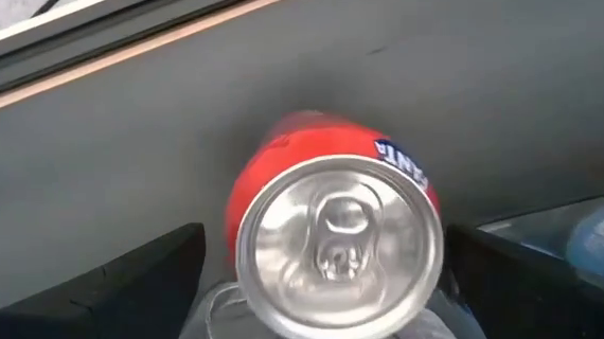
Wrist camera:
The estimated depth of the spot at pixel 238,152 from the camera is 211 mm.
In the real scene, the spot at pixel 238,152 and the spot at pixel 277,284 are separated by 132 mm, point to point.
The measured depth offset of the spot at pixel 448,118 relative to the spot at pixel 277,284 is 123 mm.
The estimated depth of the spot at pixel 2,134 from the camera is 206 mm.
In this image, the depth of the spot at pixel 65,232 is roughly 219 mm.
